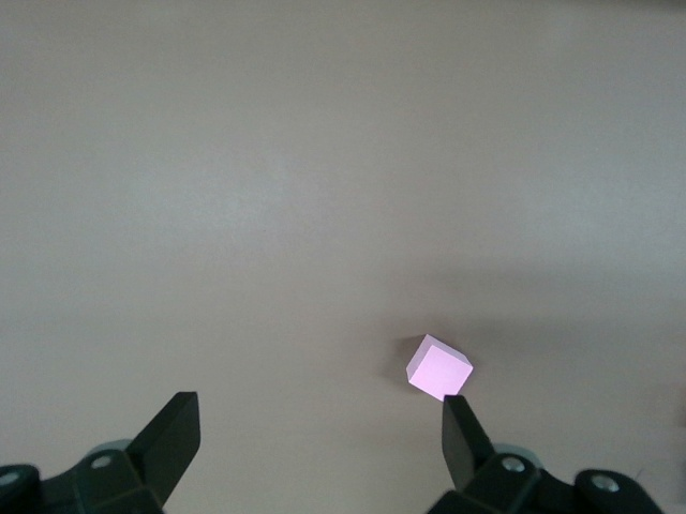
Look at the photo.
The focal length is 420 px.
From where this photo was taken, how far away is pixel (270, 74)? -> In camera coordinates, pixel (270, 74) has a depth of 58.7cm.
Tell me the distance from the viewpoint to pixel (668, 43). -> The distance from the camera to pixel (668, 43) comes out to 56.8cm.
Report the depth value at pixel (655, 162). -> Pixel (655, 162) has a depth from the camera of 57.9cm.
